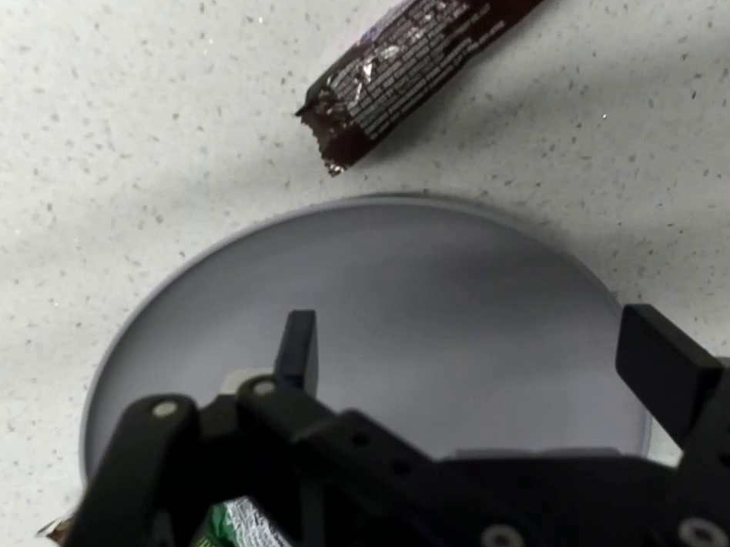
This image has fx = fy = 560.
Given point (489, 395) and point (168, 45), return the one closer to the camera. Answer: I'd say point (168, 45).
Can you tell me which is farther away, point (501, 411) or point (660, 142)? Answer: Point (501, 411) lies farther out.
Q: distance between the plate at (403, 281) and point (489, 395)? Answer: They're about 7.5 centimeters apart.
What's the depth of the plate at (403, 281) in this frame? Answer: About 24.4 centimeters.
